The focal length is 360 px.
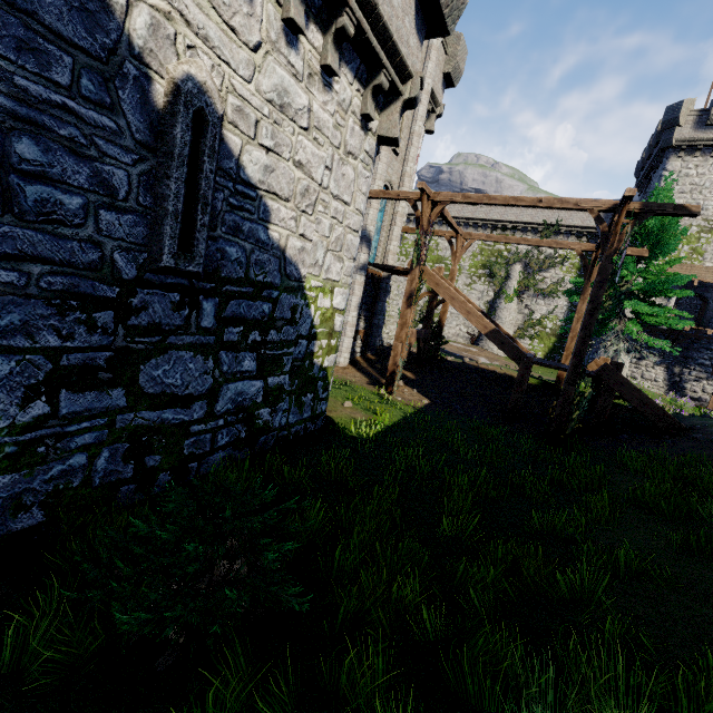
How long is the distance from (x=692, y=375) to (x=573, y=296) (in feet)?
65.9

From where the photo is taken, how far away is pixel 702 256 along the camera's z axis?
2852 cm

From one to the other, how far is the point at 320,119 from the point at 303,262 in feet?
8.28

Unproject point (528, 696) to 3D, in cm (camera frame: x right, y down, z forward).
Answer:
(157, 310, 325)

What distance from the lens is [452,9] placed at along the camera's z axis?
25.5ft

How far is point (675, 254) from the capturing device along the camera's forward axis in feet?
96.0

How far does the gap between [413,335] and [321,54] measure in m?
11.5

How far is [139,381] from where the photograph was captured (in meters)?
4.72

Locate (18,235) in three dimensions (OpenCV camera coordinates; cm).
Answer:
(-316, -113, 334)

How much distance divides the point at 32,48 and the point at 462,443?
974cm

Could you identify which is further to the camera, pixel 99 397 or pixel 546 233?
pixel 546 233

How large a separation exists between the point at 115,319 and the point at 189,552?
111 inches

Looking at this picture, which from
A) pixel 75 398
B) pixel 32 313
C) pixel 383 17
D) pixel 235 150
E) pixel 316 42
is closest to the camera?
pixel 32 313

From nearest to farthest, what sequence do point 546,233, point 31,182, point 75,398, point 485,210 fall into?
point 31,182
point 75,398
point 546,233
point 485,210

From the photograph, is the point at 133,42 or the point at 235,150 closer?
the point at 133,42

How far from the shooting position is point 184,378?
17.4 feet

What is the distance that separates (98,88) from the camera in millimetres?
3580

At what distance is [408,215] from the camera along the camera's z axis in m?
42.4

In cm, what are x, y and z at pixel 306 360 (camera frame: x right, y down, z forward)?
(-111, 9, 799)

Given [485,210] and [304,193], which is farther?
[485,210]

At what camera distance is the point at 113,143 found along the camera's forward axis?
3801 mm

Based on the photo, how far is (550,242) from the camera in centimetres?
1659

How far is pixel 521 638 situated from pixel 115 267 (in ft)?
20.6
